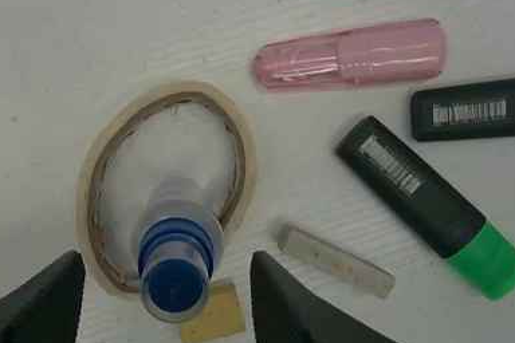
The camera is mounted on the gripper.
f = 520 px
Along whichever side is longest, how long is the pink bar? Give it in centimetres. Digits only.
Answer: 8.6
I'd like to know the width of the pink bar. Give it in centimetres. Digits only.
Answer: 2.3
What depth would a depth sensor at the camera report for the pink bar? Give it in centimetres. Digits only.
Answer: 23.2
